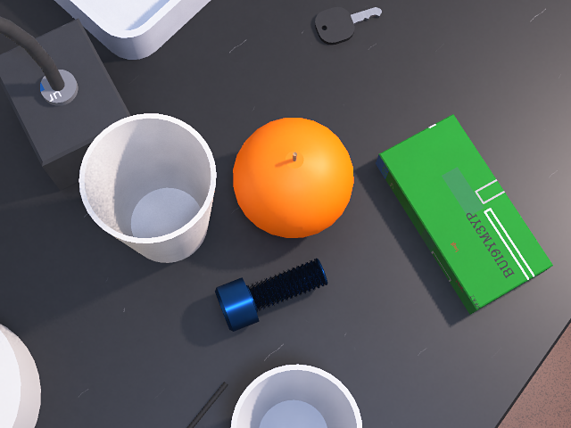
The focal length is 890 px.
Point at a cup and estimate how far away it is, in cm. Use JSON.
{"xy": [151, 185], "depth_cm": 60.3}
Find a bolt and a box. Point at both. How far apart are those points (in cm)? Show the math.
Bolt: at (268, 292), depth ≈ 57.3 cm
Box: at (462, 214), depth ≈ 59.1 cm
Gap in the image plane ≈ 13.9 cm
Depth gap = 59.1 - 57.3 = 1.8 cm
Distance = √(gap in the image plane² + depth gap²) = √(13.9² + 1.8²) = 14.0 cm
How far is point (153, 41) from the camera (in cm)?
62.9
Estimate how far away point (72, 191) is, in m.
0.61
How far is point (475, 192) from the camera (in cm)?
59.6
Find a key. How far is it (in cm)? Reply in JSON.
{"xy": [341, 23], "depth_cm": 64.8}
